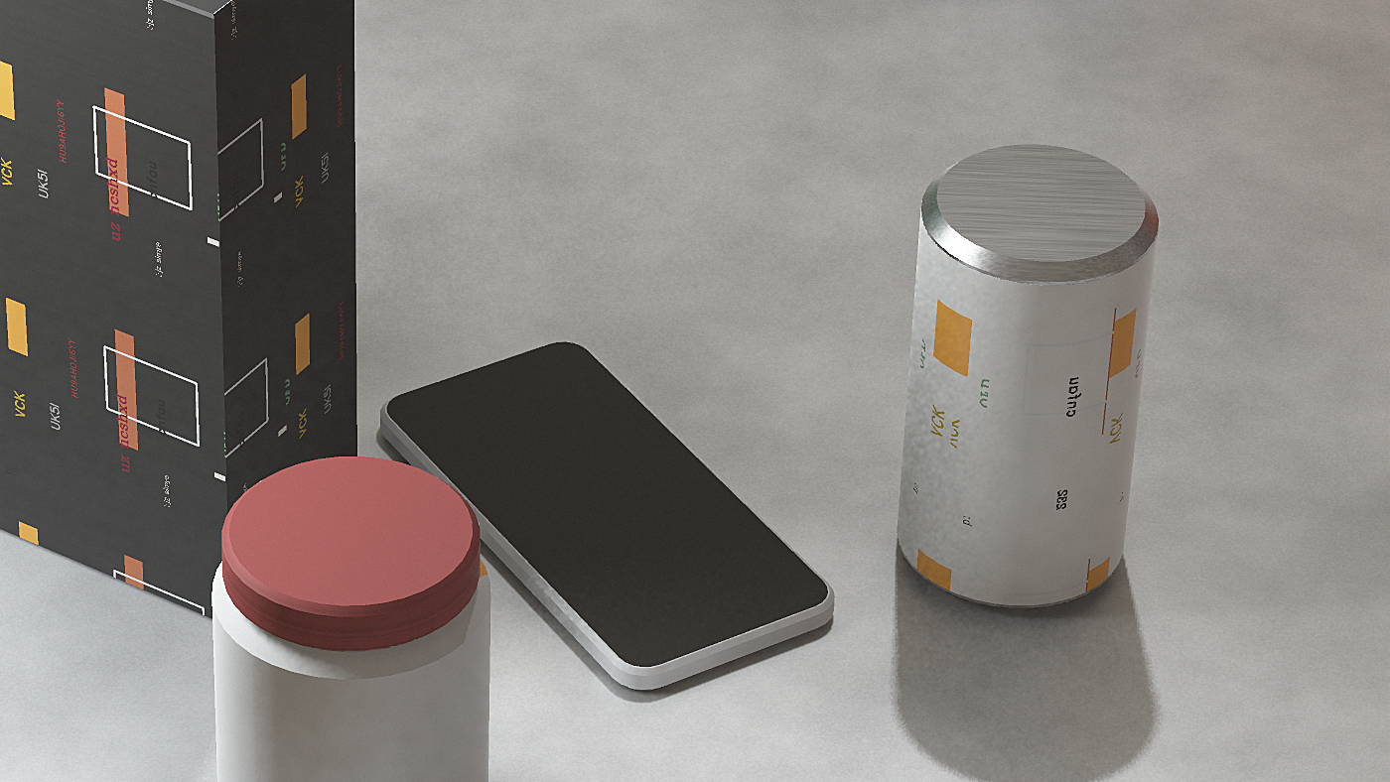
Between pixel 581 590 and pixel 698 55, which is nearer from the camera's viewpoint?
pixel 581 590

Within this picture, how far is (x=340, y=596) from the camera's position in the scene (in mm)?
1261

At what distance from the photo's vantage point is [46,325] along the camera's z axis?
1.390 metres

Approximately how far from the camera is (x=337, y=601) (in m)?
1.259

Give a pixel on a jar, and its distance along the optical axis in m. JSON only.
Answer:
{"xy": [351, 629], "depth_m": 1.260}

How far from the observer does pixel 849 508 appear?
1469mm

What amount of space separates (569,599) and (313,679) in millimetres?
163

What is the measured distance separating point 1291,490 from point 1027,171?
15.2 cm

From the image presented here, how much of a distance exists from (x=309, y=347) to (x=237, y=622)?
0.141 metres

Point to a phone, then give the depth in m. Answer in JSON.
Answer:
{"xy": [609, 515], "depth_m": 1.449}

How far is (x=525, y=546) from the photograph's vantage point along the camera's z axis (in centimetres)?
143.6

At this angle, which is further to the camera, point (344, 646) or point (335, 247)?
point (335, 247)

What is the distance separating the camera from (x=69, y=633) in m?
1.410

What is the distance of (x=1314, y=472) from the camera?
4.893 feet

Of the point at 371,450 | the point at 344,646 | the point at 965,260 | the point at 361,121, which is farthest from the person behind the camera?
the point at 361,121

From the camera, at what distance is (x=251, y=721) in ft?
4.221

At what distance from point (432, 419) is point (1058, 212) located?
214mm

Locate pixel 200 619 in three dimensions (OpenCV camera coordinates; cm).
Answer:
(-14.0, 6.5, 141.7)

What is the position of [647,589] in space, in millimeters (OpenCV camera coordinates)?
(-13, 57, 1422)
